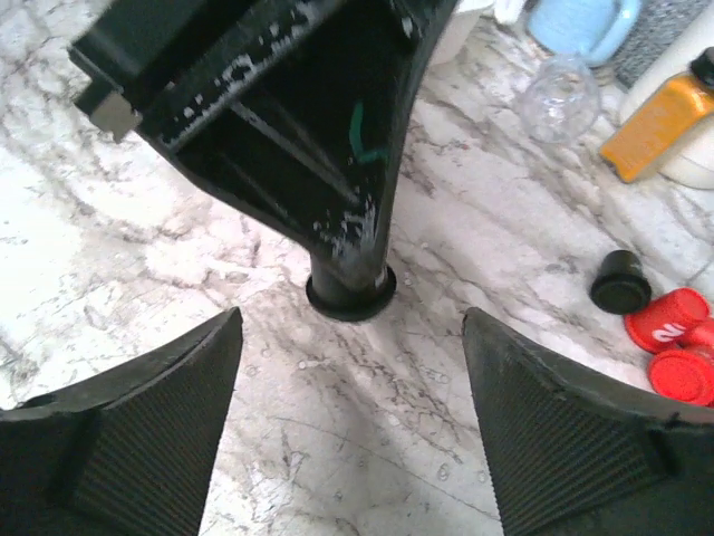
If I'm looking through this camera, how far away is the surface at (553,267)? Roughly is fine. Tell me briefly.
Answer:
Relative to the camera, the surface at (553,267) sits at a depth of 0.32m.
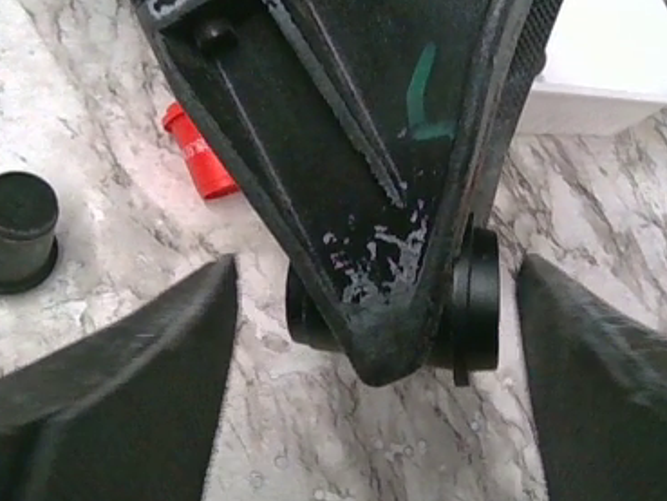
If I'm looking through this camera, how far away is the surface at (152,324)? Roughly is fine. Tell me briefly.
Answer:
Relative to the camera, the surface at (152,324) sits at a depth of 0.11m.
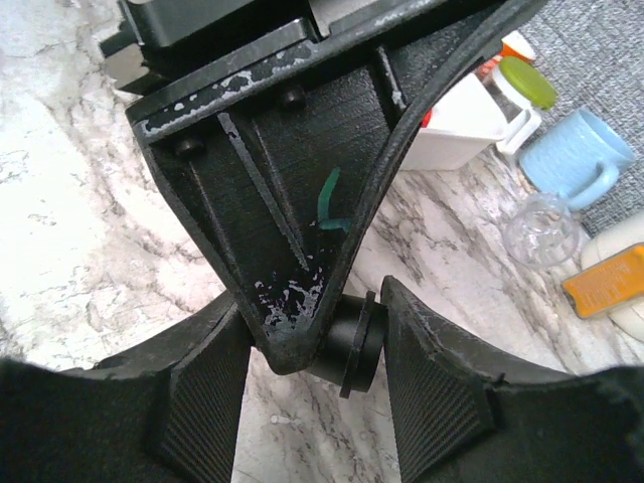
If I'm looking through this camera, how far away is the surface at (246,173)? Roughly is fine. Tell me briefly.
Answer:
Relative to the camera, the surface at (246,173) sits at a depth of 0.10m.
